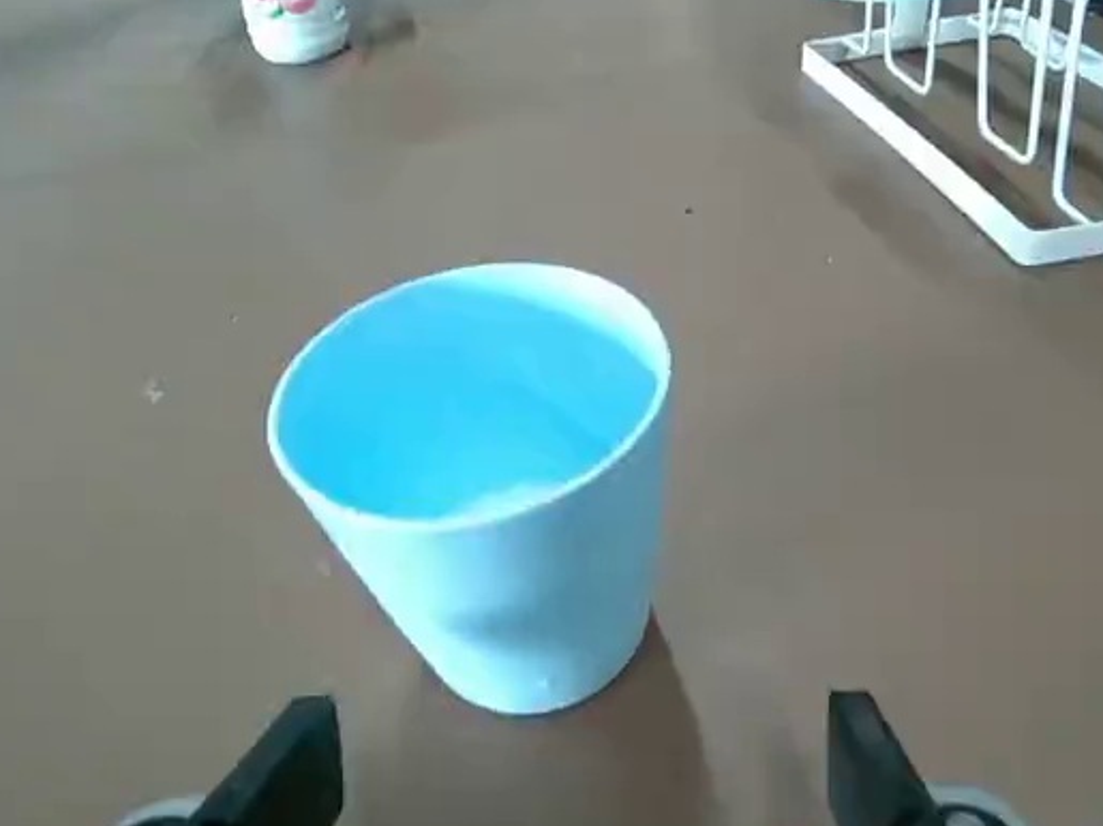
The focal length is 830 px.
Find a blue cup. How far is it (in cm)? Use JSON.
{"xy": [465, 431], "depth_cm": 20.1}
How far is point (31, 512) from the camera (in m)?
0.258
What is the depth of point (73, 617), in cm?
22.6
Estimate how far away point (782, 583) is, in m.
0.217
